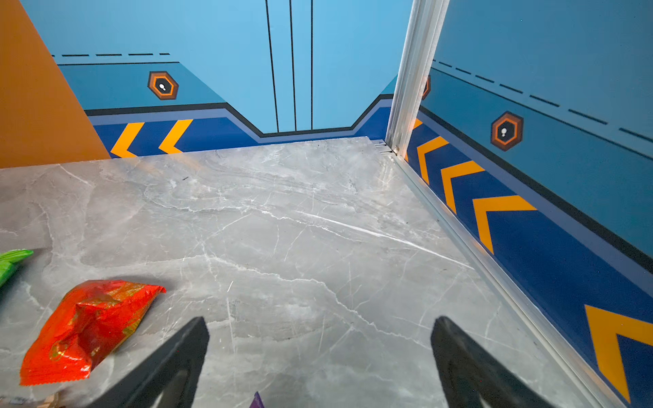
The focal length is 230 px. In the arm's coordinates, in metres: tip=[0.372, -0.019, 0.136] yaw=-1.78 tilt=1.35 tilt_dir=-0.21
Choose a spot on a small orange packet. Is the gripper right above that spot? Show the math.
Small orange packet: at (98, 313)
Where the gripper would land: (314, 406)
Offset right in the image: about -0.178 m
Offset up in the image: about 0.050 m
Image right, in the arm's axes = (cos(yaw), sin(yaw)) = (cos(-1.78), sin(-1.78)) = (-0.208, -0.978)
Image up, in the arm's axes = (-sin(yaw), cos(yaw)) = (0.978, -0.208)
Move = offset right * image right + offset up * image up = -0.178 * (-0.208, -0.978) + 0.050 * (0.978, -0.208) = (0.086, 0.164) m
New position = tip + move = (0.372, -0.019) + (0.086, 0.164) = (0.458, 0.145) m
Length of the move = sqrt(0.086^2 + 0.164^2) = 0.185 m
Lined up (within 0.02 m)? 0.185 >= 0.02, so no
